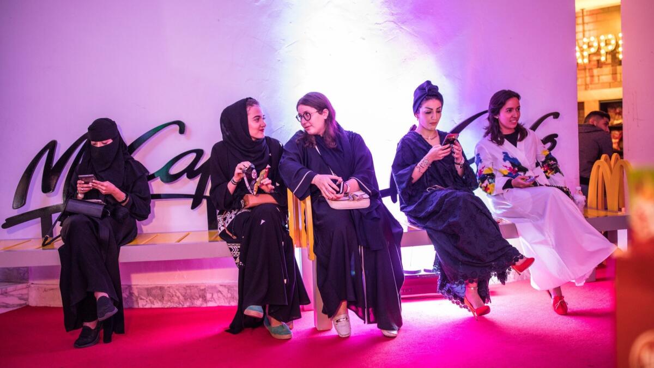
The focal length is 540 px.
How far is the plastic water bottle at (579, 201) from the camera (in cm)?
400.4
